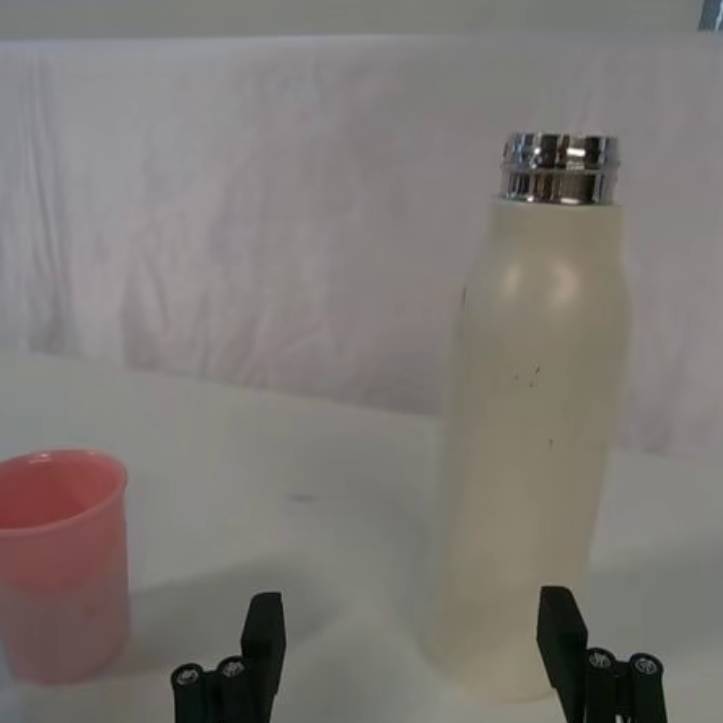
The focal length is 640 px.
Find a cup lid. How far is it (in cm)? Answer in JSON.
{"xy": [43, 562], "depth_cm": 24.4}
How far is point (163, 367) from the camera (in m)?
0.709
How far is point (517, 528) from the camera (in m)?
0.239
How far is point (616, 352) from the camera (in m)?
0.221
